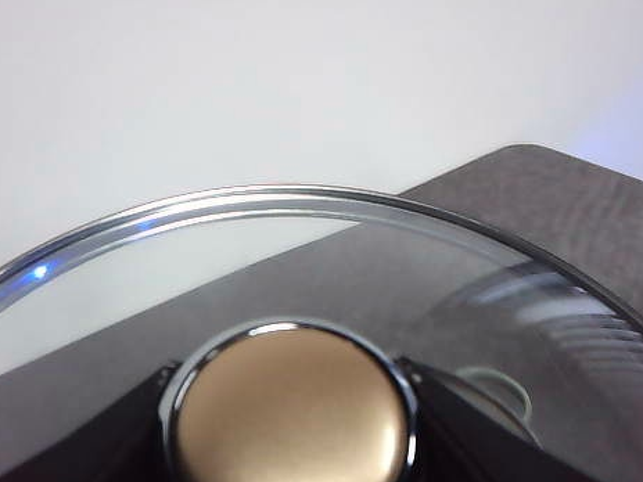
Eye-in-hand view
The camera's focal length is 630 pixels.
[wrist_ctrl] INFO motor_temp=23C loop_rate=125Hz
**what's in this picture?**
A close-up of a clear glass lid with a metal rim and a copper-coloured knob, with a dark grey surface and a pale one behind it.

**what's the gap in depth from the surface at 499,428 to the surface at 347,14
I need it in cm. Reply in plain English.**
With the surface at 499,428 set to zero depth, the surface at 347,14 sits at 70.9 centimeters.

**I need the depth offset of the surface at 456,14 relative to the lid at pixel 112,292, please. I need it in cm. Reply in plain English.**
From the viewpoint, the surface at 456,14 is farther than the lid at pixel 112,292 by approximately 12.4 centimeters.

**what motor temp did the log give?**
23C

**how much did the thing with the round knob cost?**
Can't tell its price from a photo.

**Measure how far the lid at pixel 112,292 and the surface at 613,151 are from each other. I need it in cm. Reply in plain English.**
Straight-line distance, the lid at pixel 112,292 to the surface at 613,151: 108.1 centimeters.

